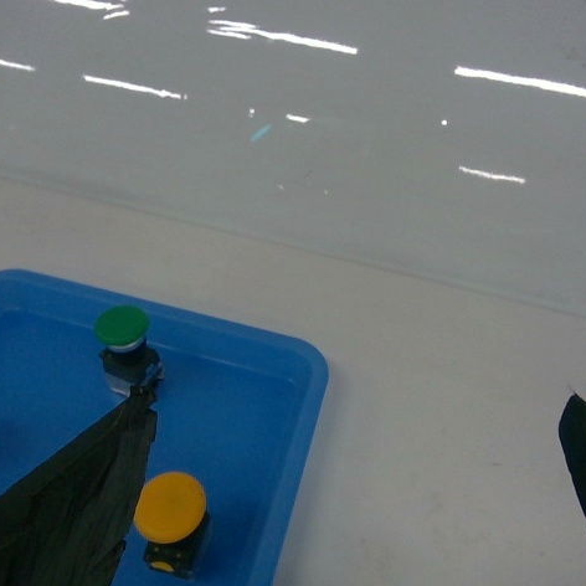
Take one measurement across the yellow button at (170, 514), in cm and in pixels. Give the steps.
Physical size ~ 3.6 cm
Edge pixels: (170, 472), (170, 541)
Size in the image = 541 - 472 = 69 px
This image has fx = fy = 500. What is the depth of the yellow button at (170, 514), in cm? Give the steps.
Depth = focal length * physical size / size in the image = 500 * 3.6 / 69 = 26.1 cm
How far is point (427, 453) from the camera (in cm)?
38.6
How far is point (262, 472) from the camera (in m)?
0.359
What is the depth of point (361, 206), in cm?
55.1
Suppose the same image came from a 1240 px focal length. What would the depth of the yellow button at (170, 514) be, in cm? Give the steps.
Depth = focal length * physical size / size in the image = 1240 * 3.6 / 69 = 64.7 cm
